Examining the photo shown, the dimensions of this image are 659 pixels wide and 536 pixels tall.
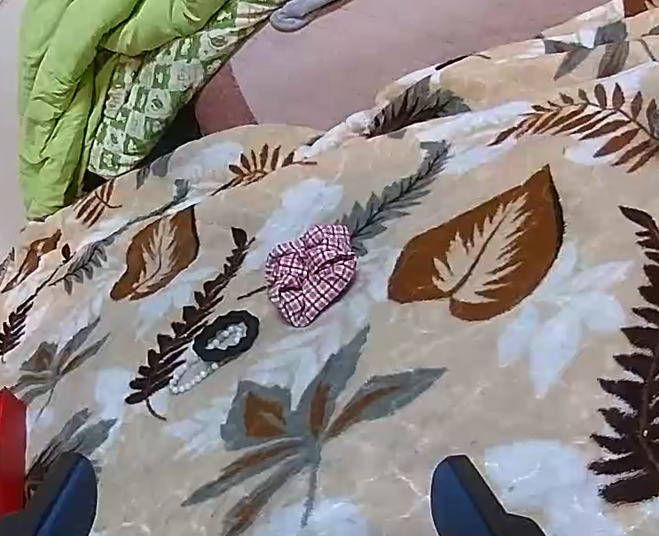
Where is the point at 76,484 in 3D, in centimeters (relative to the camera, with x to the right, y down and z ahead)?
(-4.9, 4.2, 9.2)

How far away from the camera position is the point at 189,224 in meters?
0.593

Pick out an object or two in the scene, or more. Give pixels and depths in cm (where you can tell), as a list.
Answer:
- plaid pink scrunchie [311, 271]: 41.5 cm
- black scrunchie [225, 335]: 44.6 cm
- red tray [8, 429]: 44.7 cm
- pearl bracelet [192, 374]

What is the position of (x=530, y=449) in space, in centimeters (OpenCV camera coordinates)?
(9.7, 8.3, 23.6)

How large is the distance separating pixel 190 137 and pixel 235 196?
26.1 cm

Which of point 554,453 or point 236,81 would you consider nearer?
point 554,453

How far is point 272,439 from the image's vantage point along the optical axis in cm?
32.7

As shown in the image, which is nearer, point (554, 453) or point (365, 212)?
point (554, 453)

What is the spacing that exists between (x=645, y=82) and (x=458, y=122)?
0.645 feet

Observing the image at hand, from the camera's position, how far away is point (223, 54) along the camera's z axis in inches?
26.71

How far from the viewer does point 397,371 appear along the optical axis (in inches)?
12.45

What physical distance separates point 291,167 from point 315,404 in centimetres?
30.7

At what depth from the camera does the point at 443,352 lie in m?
0.318

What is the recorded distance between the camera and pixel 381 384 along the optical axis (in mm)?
311

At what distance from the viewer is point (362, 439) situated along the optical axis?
27.7 centimetres

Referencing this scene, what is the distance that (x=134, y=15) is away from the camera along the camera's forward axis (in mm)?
698

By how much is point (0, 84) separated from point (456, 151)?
997 mm

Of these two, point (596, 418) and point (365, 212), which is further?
point (365, 212)
